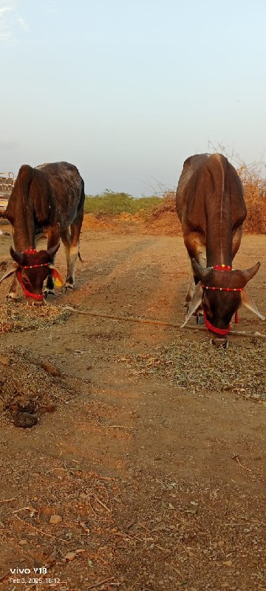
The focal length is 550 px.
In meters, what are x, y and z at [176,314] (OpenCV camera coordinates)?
(0.61, 0.26, 7.69)

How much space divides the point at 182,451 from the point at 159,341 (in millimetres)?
2720

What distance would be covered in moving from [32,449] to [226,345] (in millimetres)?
2871

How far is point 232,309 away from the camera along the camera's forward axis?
5.67m

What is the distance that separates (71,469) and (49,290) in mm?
5827

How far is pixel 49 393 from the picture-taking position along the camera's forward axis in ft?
13.8

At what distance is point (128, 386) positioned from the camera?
4715 millimetres

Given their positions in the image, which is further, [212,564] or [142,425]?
[142,425]

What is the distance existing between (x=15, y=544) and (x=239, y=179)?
18.4 feet

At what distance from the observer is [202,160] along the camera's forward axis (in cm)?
799

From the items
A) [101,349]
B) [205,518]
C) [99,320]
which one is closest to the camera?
[205,518]

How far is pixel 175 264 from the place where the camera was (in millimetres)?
12008

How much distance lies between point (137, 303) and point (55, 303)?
126cm

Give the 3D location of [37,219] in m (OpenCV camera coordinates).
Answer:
(-1.43, -1.13, 8.25)

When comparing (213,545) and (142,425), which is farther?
(142,425)

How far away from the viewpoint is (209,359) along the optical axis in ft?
17.9

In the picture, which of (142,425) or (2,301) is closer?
(142,425)

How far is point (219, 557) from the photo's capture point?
256cm

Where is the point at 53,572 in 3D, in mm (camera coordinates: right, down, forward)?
(-350, 1221, 2432)

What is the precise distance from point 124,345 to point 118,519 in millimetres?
3351

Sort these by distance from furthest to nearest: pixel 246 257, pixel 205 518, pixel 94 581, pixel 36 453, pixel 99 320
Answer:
pixel 246 257
pixel 99 320
pixel 36 453
pixel 205 518
pixel 94 581

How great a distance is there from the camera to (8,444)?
3512mm

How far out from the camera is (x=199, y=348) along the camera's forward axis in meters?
5.81
